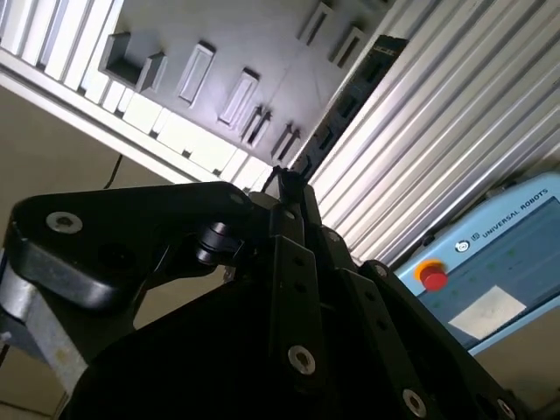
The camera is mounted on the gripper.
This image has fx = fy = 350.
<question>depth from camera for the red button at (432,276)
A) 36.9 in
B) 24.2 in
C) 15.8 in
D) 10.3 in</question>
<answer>C) 15.8 in</answer>
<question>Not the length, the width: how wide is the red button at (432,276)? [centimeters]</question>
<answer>2.8 cm</answer>
